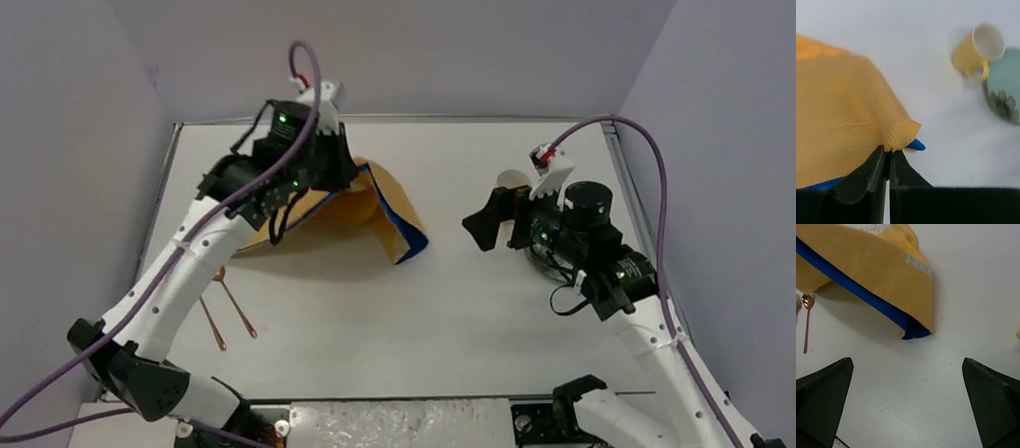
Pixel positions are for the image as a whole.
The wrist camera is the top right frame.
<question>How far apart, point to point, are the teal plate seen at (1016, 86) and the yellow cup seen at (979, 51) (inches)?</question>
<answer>6.6in or so.</answer>
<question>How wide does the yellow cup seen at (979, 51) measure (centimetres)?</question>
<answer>7.6cm wide.</answer>
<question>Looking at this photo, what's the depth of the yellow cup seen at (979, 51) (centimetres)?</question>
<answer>Looks like 45.7cm.</answer>
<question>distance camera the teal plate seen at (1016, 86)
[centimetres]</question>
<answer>The camera is 55.2cm from the teal plate seen at (1016, 86).</answer>
